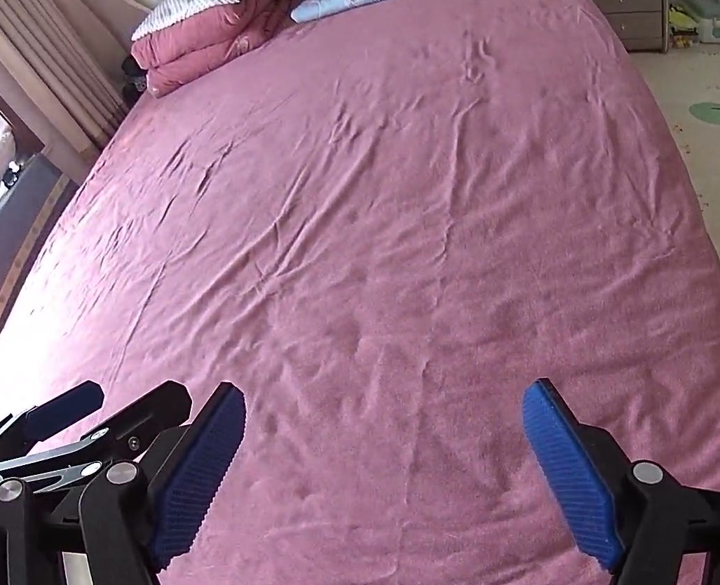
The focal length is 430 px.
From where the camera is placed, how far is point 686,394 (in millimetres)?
360

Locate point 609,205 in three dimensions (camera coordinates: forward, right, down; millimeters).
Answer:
(516, 345, -119)

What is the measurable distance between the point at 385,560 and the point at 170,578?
13.38 inches

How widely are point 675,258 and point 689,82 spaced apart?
137.4 cm

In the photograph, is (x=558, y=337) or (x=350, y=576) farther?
(x=558, y=337)

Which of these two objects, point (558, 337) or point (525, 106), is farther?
point (525, 106)

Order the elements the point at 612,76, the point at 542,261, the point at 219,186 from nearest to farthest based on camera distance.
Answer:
the point at 542,261 < the point at 612,76 < the point at 219,186

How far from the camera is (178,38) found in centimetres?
141.2

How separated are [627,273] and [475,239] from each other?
21.4cm

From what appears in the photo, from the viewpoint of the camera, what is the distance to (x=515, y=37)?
31.90 inches

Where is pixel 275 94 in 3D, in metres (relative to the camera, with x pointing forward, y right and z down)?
(1.111, -0.246, -0.555)

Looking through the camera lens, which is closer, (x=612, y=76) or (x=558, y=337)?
(x=558, y=337)

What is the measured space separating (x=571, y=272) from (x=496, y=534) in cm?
32.3

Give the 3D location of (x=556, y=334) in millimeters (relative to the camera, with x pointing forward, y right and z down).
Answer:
(463, 227, 50)

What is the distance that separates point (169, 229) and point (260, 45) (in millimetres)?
949

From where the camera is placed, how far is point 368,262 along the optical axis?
2.091 feet

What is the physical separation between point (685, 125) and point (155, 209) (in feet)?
5.578

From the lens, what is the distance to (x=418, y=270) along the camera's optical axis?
59.2 cm

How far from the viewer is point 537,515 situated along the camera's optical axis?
0.365 metres

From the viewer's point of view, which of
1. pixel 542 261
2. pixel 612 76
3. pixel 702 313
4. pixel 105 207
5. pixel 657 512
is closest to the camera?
pixel 657 512

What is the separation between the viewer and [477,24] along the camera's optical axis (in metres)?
0.907

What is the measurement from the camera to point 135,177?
126.6 cm

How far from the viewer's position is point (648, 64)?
129.2 centimetres
